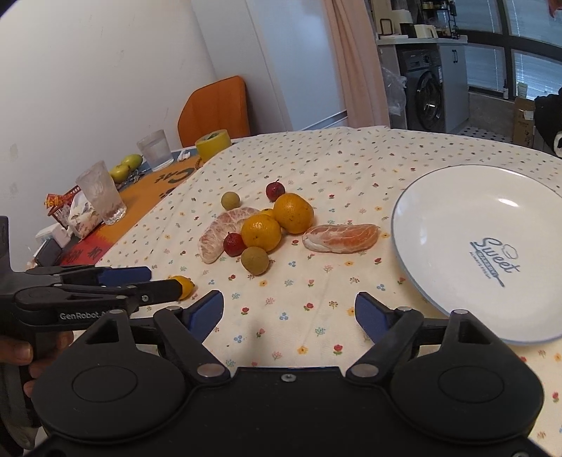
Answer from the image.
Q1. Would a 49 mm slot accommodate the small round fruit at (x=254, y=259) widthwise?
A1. yes

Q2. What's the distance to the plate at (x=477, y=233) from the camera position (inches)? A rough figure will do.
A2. 8 in.

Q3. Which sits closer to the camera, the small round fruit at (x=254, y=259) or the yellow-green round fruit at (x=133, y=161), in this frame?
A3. The small round fruit is closest.

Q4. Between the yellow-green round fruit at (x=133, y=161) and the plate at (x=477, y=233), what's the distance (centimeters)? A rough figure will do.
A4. 91 cm or so.

